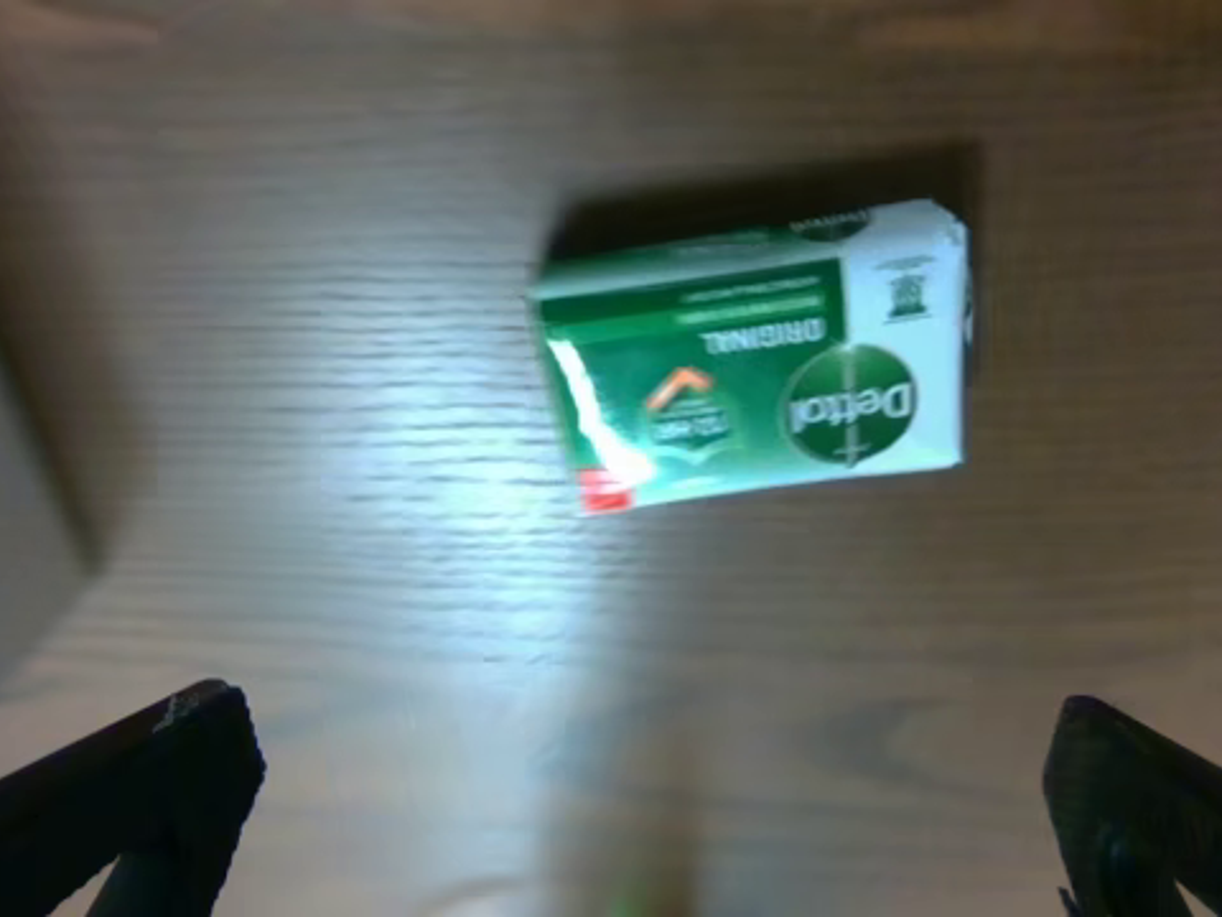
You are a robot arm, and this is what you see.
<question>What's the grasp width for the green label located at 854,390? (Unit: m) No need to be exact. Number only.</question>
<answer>0.03</answer>
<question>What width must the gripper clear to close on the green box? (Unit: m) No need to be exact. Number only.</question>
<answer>0.06</answer>
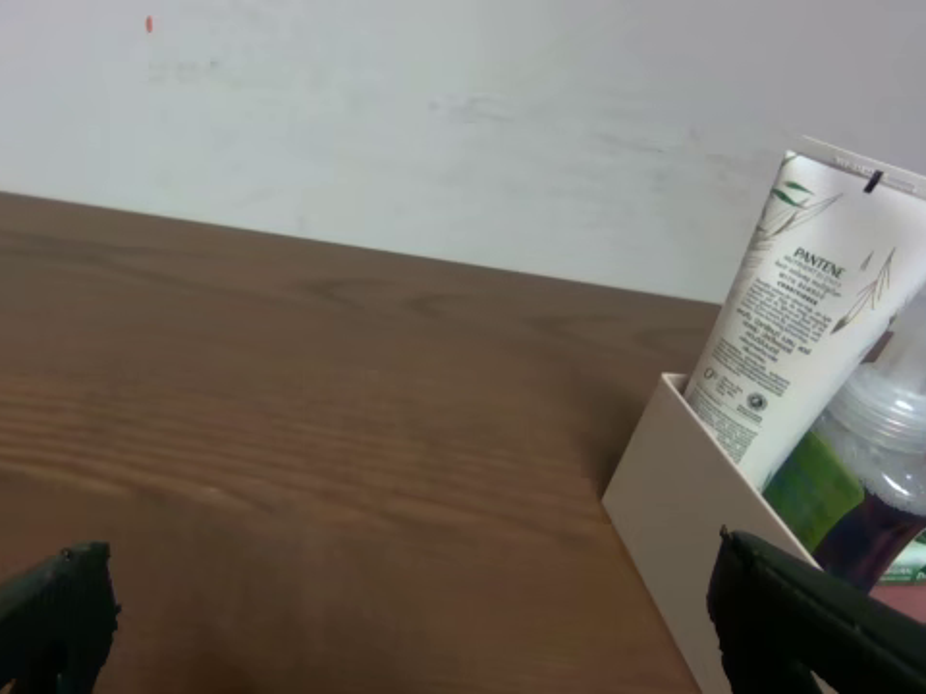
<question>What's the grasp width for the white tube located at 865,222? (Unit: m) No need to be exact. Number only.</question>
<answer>0.06</answer>
